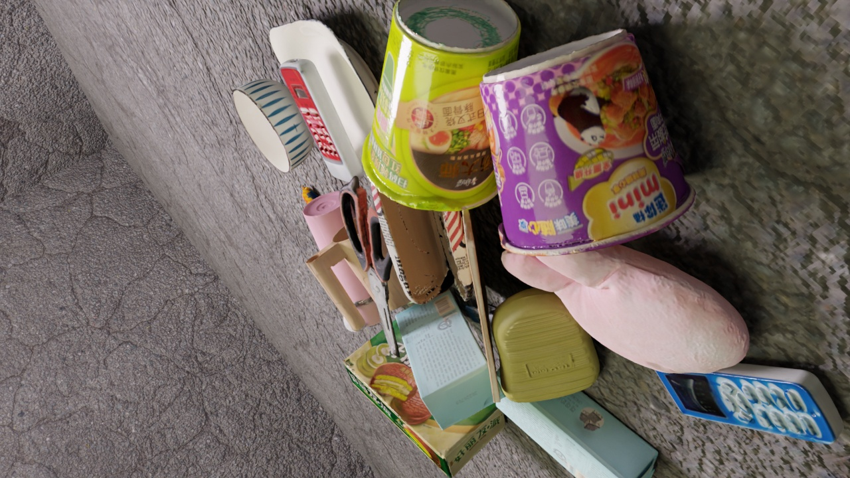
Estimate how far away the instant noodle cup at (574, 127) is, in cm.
34.1
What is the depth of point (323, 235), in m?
0.82
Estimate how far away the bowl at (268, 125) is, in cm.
75.2
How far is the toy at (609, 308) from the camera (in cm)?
40.8
